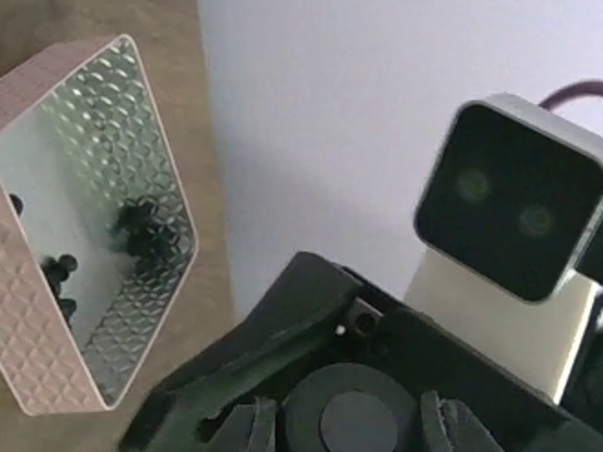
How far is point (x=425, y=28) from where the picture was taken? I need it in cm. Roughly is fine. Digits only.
71

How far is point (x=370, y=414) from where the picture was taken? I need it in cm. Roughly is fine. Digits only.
9

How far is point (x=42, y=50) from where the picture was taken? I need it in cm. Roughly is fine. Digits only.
45

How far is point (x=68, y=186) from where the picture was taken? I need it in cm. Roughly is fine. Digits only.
47

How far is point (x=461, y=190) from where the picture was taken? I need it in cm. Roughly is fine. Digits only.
18

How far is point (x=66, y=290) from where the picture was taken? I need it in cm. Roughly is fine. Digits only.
45

